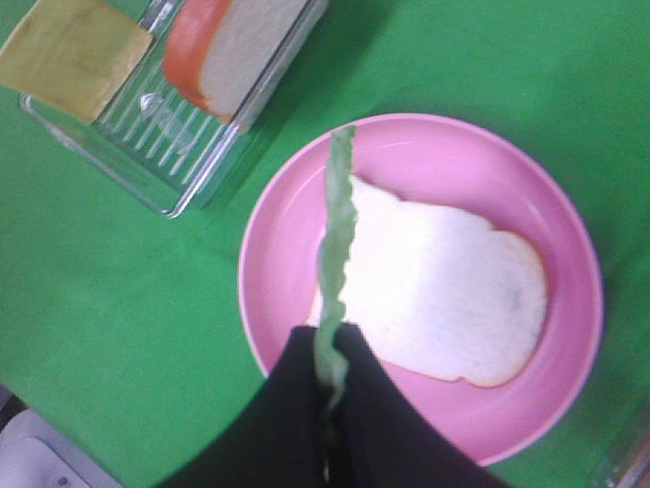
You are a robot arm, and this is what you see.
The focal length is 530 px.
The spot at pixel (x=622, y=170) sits 31.1 centimetres from the camera.
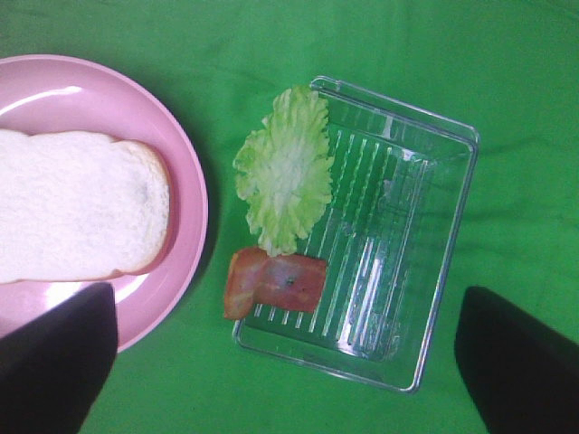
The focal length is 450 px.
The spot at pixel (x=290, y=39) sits 36.4 centimetres from the camera.
